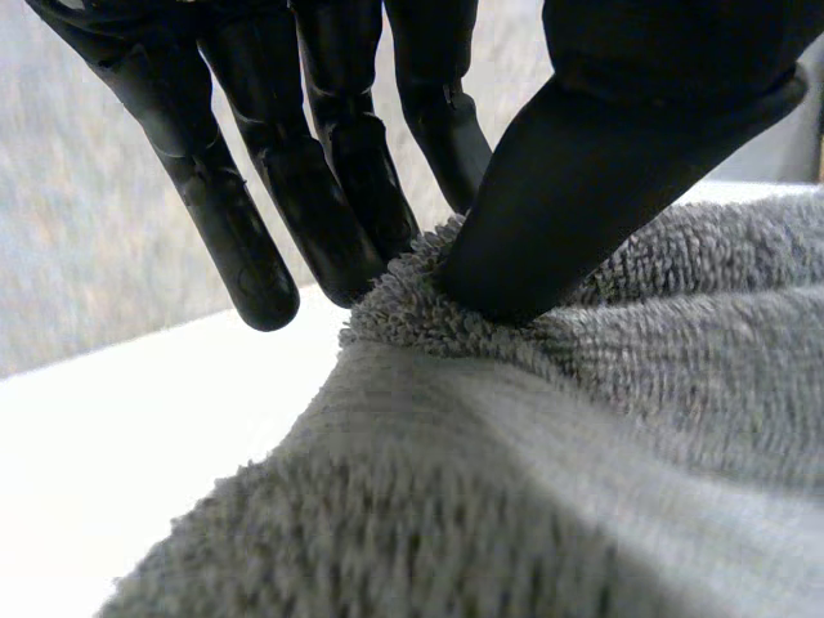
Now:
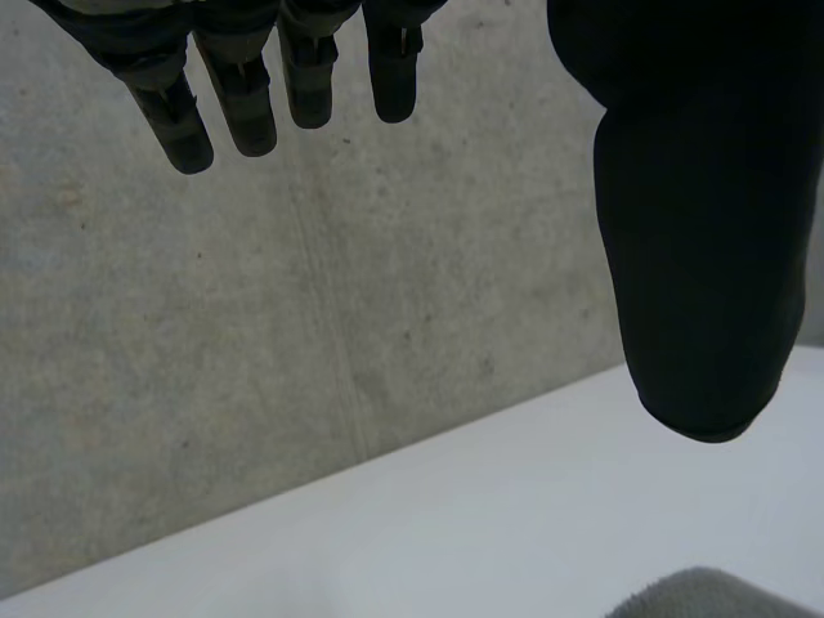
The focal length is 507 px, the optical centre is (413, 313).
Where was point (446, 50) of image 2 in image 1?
out of view
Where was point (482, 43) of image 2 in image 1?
out of view
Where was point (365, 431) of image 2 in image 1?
hidden
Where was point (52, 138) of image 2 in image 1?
out of view
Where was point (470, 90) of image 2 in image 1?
out of view
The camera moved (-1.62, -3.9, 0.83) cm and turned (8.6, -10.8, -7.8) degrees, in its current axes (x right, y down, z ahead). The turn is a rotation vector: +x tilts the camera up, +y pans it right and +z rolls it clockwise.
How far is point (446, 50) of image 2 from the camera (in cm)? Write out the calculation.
Match in image 1: out of view, so can't triangulate
Estimated depth ≈ 64.0 cm
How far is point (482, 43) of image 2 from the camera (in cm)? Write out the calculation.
Match in image 1: out of view, so can't triangulate
Estimated depth ≈ 65.0 cm
